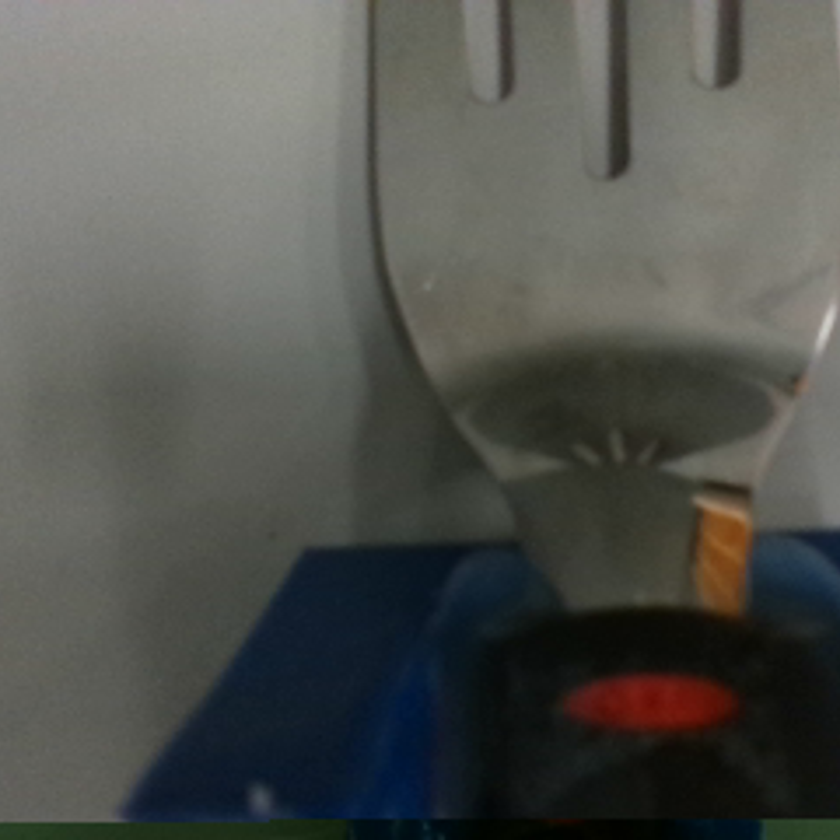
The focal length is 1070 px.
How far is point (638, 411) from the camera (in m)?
0.088
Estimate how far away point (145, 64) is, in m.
0.105
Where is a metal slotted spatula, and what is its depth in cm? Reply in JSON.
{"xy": [610, 176], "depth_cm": 9.6}
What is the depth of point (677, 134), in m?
0.097
